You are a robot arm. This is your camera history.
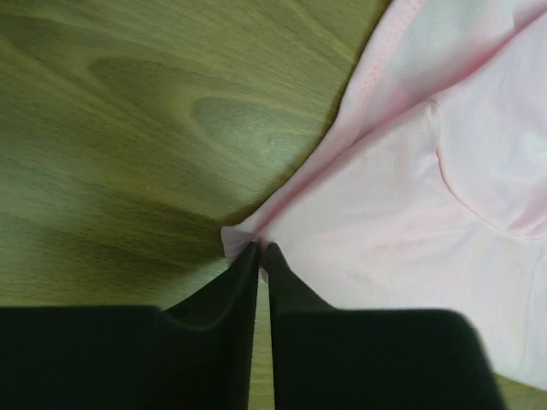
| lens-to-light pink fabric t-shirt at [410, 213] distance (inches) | 7.3 |
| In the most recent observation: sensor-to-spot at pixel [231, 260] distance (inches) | 6.0 |
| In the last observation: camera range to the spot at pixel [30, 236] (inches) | 4.7 |
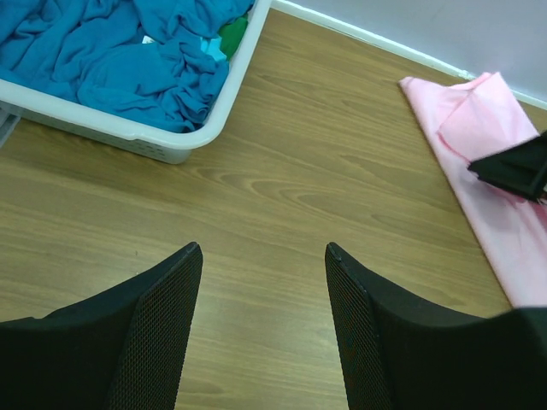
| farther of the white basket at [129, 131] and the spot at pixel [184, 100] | spot at pixel [184, 100] |
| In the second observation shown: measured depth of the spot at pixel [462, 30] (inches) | 20.6 |
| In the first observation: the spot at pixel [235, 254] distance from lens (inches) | 6.0 |
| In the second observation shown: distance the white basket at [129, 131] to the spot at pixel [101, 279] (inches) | 5.7 |
